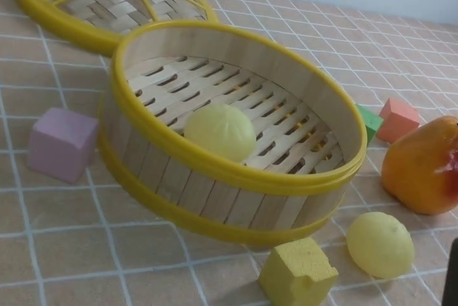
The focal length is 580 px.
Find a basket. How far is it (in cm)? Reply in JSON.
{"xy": [192, 64], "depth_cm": 55.1}
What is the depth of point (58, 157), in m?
0.398
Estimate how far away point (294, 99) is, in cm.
57.0
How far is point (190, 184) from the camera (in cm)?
39.9
